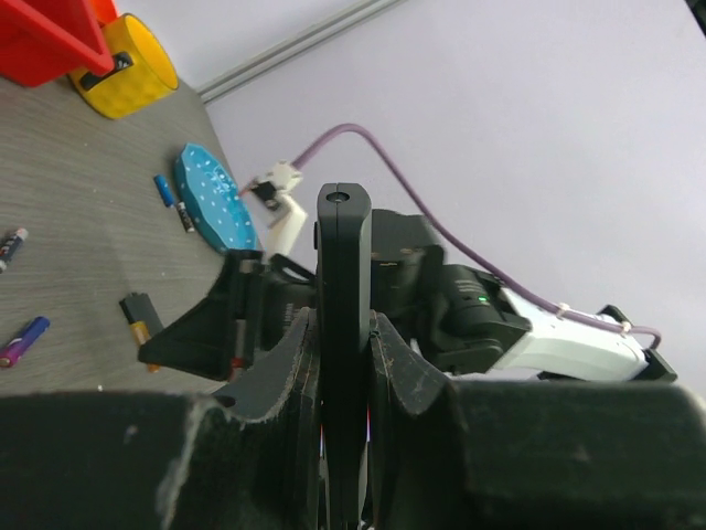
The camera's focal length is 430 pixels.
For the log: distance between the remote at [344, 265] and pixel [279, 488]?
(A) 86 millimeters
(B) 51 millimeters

(B)

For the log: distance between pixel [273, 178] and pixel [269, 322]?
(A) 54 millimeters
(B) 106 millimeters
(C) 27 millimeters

(B)

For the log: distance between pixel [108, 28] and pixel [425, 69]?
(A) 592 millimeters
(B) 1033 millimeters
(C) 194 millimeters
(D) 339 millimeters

(A)

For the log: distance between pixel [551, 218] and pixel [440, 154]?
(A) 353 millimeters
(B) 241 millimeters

(B)

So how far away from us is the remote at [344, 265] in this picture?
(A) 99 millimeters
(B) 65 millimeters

(A)

